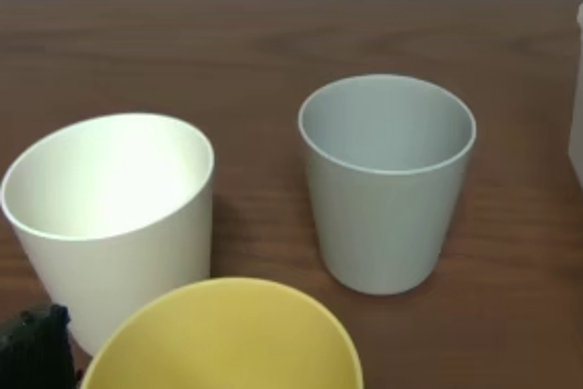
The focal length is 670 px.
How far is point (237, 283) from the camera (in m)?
0.210
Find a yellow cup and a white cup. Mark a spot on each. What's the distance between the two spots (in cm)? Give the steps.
Yellow cup: at (221, 383), depth ≈ 22.7 cm
White cup: at (108, 188), depth ≈ 29.3 cm
Difference across the image ≈ 8.7 cm
Depth difference = 29.3 - 22.7 = 6.6 cm
Distance = sqrt(difference across the image^2 + depth difference^2) = sqrt(8.7^2 + 6.6^2) = 10.9 cm
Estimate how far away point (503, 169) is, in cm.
40.1
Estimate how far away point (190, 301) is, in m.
0.211
